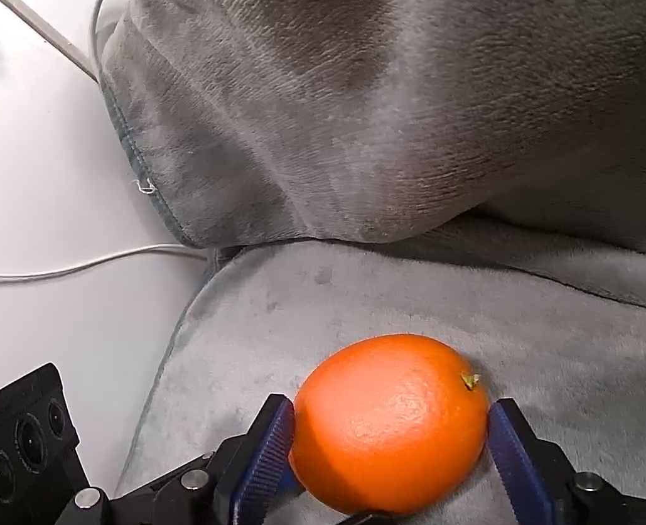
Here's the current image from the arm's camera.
Could you estimate how far point [616, 314] is from the camera?
1) 5.2 cm
2) 11.3 cm
2)
What is the true 3D distance from point [471, 392] to point [117, 232]?
1) 28.9 cm
2) 15.7 cm
3) 4.6 cm
4) 8.5 cm
1)
From the camera, how far is point [605, 107]?
1) 6.7 cm
2) 11.9 cm
1)
quick q: point [614, 492] farther from cam than point [245, 345]?
1) Yes
2) No
2)
Tell me the distance from the viewpoint to point [117, 232].
1) 62.6 cm
2) 13.1 cm
3) 28.7 cm
4) 136.9 cm
3)
